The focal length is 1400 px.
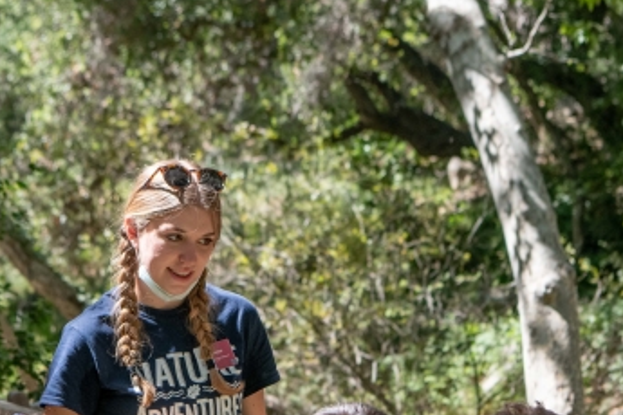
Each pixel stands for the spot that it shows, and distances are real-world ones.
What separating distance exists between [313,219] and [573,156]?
4628 millimetres

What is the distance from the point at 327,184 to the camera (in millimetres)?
10900

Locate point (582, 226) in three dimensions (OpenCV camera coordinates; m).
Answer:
(2.55, 0.18, 13.40)

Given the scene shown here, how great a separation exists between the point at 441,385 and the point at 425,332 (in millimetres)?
727

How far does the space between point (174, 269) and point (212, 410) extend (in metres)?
0.33

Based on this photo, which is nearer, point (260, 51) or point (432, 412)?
point (432, 412)

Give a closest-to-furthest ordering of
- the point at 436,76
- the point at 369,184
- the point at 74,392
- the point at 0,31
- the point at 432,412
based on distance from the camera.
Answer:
the point at 74,392, the point at 432,412, the point at 369,184, the point at 436,76, the point at 0,31

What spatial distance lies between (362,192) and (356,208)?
0.75 m

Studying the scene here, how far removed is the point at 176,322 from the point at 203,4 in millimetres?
11446

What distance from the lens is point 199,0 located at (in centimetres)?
1422

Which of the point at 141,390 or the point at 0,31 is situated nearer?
the point at 141,390

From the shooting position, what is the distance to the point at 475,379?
29.1 ft

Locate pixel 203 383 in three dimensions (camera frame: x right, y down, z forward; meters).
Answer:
(-0.24, 0.38, 3.04)

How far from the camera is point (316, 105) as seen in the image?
45.3ft

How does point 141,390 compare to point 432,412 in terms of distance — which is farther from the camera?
point 432,412

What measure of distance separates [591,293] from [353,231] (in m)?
3.45

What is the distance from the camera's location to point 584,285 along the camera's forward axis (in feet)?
42.4

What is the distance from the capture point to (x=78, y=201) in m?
13.1

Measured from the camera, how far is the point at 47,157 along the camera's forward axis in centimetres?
1353

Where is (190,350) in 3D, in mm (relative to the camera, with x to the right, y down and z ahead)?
(-263, 312, 3033)

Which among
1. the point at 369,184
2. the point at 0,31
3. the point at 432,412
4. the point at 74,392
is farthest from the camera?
the point at 0,31

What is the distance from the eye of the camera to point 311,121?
14.1 metres

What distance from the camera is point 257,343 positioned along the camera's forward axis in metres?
3.15
